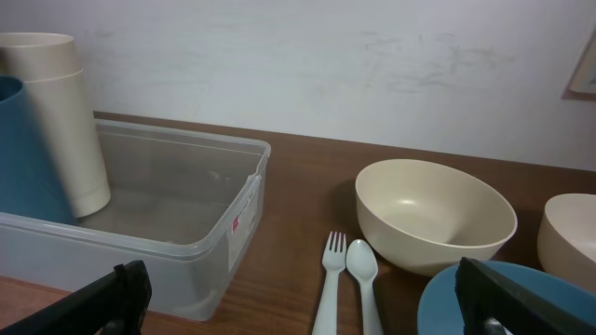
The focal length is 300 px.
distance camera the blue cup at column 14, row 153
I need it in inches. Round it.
Roughly 10 in.
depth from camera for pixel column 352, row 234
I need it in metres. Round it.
Roughly 0.37 m.
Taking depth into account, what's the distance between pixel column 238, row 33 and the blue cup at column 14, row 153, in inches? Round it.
Roughly 17 in.
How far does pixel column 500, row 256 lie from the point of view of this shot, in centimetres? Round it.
Roughly 35 cm.
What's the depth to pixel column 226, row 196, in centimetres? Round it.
Roughly 39 cm.
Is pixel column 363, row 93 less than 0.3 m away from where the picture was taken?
No.
